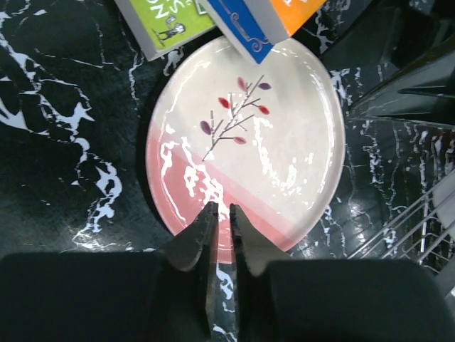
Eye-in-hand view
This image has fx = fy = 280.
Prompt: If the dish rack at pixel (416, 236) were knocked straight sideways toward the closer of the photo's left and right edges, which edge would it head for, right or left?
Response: right

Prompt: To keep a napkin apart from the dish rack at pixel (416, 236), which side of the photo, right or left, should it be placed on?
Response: left

